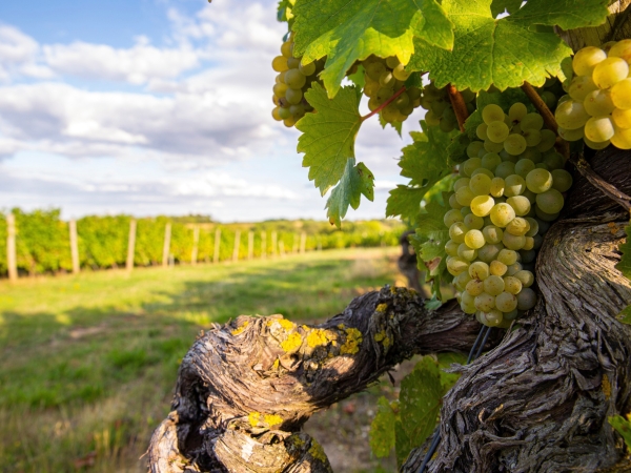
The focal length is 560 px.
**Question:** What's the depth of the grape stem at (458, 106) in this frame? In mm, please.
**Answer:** 383 mm

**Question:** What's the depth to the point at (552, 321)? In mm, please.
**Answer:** 326 mm

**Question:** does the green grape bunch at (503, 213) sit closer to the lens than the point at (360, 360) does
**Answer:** yep

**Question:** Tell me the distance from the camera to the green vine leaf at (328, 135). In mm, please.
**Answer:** 386 mm

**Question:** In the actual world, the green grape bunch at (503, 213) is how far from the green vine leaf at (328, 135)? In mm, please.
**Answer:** 128 mm

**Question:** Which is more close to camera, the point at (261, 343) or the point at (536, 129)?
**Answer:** the point at (536, 129)

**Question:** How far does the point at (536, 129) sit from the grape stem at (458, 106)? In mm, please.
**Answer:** 61 mm

